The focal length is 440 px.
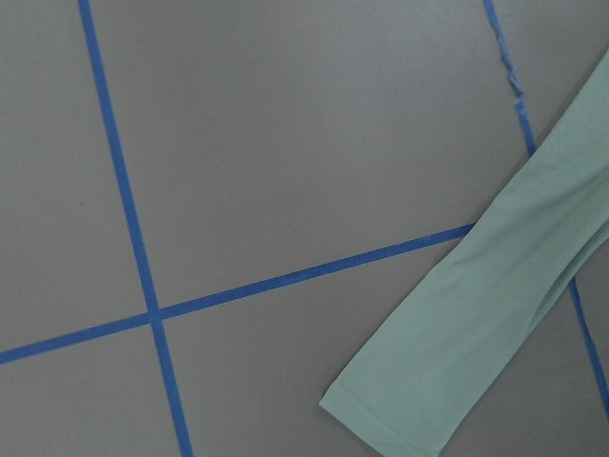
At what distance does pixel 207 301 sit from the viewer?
1.305 feet

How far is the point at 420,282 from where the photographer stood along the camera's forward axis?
1.394 ft

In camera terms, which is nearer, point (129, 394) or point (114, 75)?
point (129, 394)

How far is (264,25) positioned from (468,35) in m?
0.212

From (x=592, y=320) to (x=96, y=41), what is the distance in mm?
552

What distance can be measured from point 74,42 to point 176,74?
0.096 m

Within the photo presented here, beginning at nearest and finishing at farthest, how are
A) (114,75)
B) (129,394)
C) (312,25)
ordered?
(129,394), (114,75), (312,25)

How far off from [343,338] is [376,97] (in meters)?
0.236

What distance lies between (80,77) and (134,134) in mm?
72

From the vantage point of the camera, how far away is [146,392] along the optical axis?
0.383m

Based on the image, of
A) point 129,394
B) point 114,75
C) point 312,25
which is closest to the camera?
point 129,394

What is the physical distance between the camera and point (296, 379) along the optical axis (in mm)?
401

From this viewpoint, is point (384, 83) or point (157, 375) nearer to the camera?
point (157, 375)

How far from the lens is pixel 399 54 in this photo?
44.7cm

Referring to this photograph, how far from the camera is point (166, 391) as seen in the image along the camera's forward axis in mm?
385

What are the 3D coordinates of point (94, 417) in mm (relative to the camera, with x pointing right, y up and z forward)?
(-179, -159, 376)

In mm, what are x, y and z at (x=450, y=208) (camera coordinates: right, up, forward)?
(143, 23, 436)

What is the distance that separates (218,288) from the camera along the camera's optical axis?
40.0 centimetres

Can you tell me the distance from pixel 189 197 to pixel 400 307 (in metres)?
0.220

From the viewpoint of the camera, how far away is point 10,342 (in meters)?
0.373

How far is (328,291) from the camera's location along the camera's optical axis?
412 mm

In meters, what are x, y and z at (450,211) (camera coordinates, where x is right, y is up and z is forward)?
(0.143, 0.019, 0.436)

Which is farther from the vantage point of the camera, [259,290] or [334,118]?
[334,118]
